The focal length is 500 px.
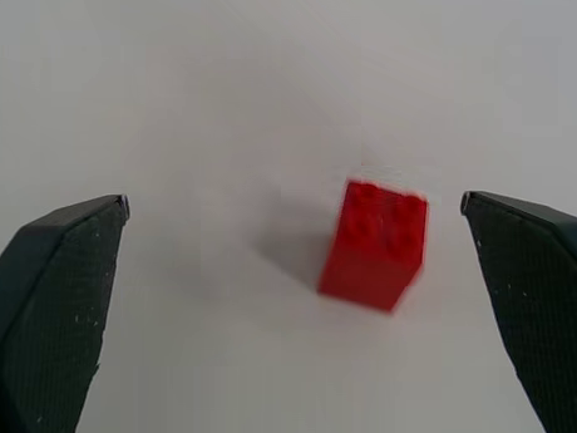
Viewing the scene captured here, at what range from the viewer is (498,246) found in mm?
91

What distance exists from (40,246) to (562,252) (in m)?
0.075

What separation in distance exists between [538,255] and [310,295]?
0.366 feet

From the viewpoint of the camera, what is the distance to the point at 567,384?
0.235 feet

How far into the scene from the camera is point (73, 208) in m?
0.090

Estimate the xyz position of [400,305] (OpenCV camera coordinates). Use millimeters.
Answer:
(40, 31, 179)

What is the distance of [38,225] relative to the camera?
7.5 centimetres

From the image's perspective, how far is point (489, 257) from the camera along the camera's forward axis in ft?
0.313

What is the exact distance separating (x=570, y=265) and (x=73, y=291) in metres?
0.072

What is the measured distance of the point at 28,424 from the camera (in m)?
0.062

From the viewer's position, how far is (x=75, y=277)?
0.076m

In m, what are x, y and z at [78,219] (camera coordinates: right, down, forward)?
(-0.034, 0.000, 0.080)

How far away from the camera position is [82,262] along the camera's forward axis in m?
0.079

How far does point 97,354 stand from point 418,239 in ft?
0.356

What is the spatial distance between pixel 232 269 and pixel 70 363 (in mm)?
111

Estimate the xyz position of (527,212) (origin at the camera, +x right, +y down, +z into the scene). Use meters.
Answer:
(0.040, -0.001, 0.083)

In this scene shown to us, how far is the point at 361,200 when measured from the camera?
170 millimetres
